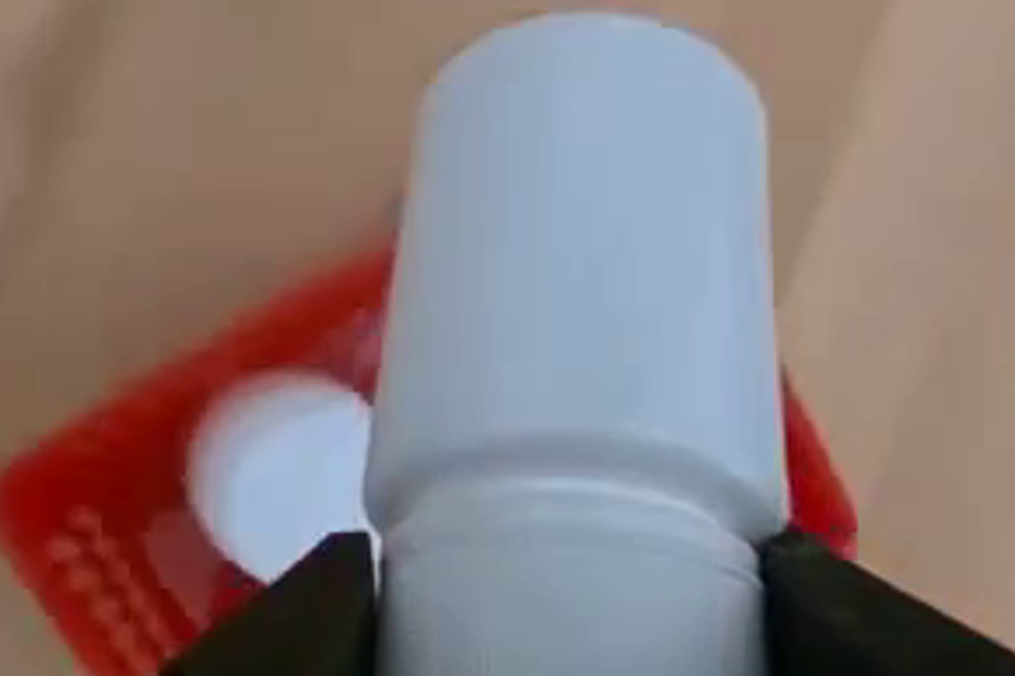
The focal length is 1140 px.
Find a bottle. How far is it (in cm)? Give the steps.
Position in the image: (568, 397)
Opposite edges: (376, 401), (778, 401)
Size in pixels = 778 - 376 = 402 px
Physical size ~ 3.6 cm
Depth = focal length * physical size / size in pixels = 1140 * 3.6 / 402 = 10.2 cm
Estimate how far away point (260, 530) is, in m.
0.20
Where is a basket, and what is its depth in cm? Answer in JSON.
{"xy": [106, 572], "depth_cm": 21.7}
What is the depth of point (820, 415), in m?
0.32
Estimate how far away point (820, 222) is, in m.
0.31
